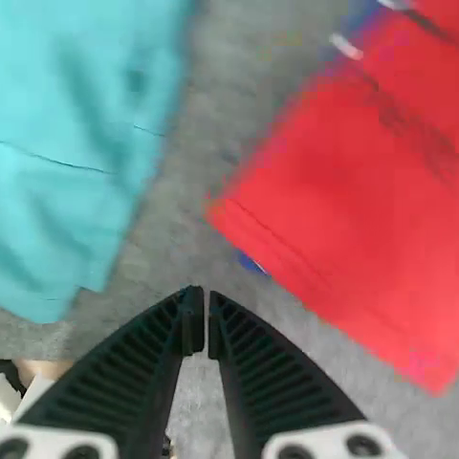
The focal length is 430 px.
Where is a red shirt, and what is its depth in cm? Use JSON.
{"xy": [379, 191], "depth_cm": 17.6}
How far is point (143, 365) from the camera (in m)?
0.10
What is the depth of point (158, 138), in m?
0.22
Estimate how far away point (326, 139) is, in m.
0.18
